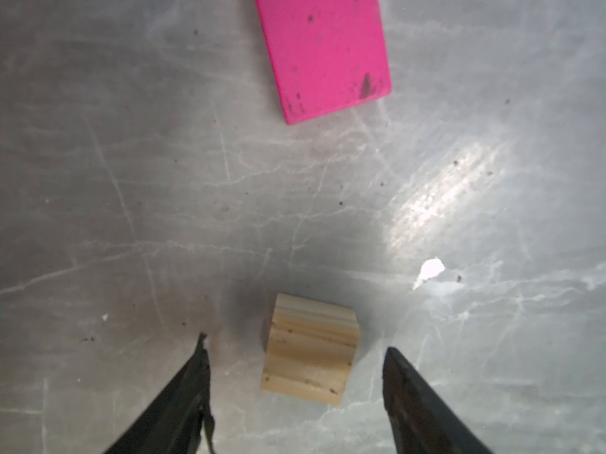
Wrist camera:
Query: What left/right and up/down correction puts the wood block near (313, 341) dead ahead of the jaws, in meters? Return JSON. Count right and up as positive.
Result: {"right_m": 0.005, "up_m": 0.010}
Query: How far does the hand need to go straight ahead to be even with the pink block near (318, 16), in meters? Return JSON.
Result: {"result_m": 0.017}
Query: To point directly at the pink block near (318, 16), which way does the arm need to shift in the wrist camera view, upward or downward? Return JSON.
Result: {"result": "up"}
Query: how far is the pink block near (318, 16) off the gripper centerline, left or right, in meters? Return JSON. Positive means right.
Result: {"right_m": 0.005}
